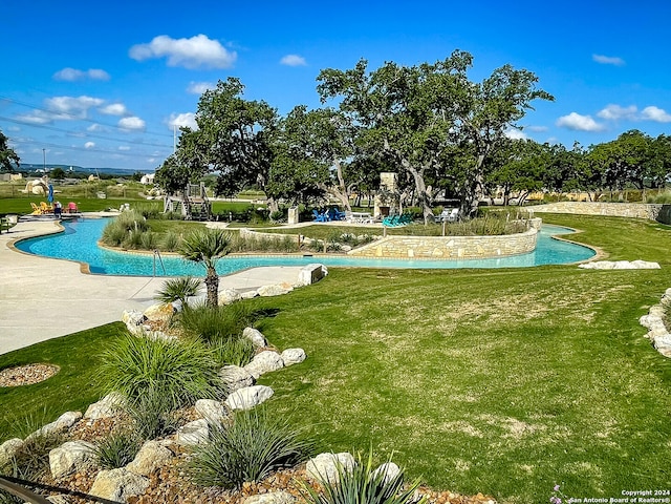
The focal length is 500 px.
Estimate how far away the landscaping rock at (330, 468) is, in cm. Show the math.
Opposite edges: (305, 466), (354, 465)
Real span ~ 37.3 cm
Apparent span = sqrt((354 - 305)**2 + (466 - 465)**2) = 49 px
Depth = focal length * real span / apparent span = 500 * 37.3 / 49 = 380.6 cm
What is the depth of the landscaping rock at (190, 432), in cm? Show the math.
Opposite edges: (176, 432), (209, 432)
Real span ~ 30.0 cm
Apparent span = 209 - 176 = 33 px
Depth = focal length * real span / apparent span = 500 * 30.0 / 33 = 454.5 cm
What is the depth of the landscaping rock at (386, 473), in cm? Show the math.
Opposite edges: (373, 473), (400, 472)
Real span ~ 20.0 cm
Apparent span = sqrt((400 - 373)**2 + (473 - 472)**2) = 27 px
Depth = focal length * real span / apparent span = 500 * 20.0 / 27 = 370.4 cm
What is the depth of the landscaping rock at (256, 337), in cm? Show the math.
Opposite edges: (244, 329), (267, 347)
Real span ~ 41.6 cm
Apparent span = sqrt((267 - 244)**2 + (347 - 329)**2) = 29 px
Depth = focal length * real span / apparent span = 500 * 41.6 / 29 = 717.2 cm
